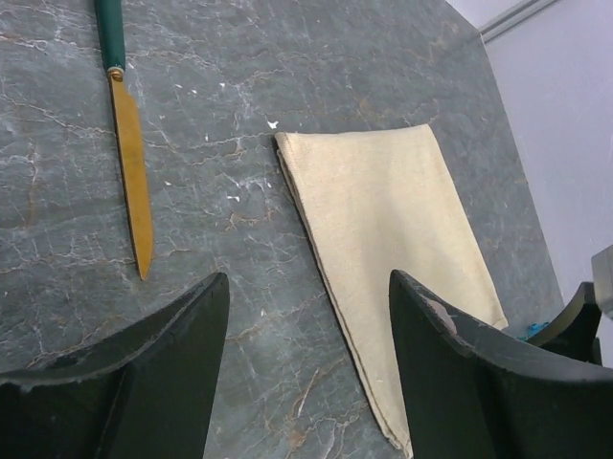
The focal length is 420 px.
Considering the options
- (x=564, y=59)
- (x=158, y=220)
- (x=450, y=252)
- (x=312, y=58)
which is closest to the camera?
(x=158, y=220)

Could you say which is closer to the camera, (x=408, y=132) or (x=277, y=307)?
(x=277, y=307)

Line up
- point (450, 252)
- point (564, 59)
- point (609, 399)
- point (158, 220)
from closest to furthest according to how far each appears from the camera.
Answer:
point (609, 399) → point (158, 220) → point (450, 252) → point (564, 59)

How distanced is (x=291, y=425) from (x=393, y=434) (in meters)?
0.100

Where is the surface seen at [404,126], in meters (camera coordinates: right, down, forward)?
(0.110, -0.116, 0.463)

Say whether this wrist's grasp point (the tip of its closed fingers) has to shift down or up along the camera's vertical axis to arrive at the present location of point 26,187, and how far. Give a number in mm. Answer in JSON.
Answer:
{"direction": "up", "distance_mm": 38}

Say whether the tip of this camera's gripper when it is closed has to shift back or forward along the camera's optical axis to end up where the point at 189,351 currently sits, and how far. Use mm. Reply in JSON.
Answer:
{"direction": "back", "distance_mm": 48}

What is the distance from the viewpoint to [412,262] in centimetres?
38.9

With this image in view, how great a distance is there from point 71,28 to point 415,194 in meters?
0.326

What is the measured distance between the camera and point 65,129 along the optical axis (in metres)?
0.206

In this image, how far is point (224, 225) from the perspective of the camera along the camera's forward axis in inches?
10.09

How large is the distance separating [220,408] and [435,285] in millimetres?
258

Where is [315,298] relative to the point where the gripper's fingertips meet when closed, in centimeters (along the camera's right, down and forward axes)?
(0.6, 3.0, 14.3)

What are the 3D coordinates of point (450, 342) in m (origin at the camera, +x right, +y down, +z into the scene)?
(0.030, 0.023, 0.085)

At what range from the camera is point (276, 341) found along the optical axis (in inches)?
10.18

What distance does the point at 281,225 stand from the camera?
289 mm

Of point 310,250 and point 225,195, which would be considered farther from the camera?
point 310,250

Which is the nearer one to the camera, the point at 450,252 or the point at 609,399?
the point at 609,399

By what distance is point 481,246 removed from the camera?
51.8 centimetres

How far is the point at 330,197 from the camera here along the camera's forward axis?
327mm

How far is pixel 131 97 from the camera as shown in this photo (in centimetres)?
23.5

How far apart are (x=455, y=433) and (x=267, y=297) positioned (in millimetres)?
190

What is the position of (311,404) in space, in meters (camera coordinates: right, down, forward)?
(0.003, 0.112, 0.263)

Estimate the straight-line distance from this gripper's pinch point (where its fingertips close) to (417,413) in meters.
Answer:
0.058

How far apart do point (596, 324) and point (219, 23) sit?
324 millimetres

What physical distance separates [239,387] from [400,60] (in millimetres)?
435

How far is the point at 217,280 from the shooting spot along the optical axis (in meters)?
0.136
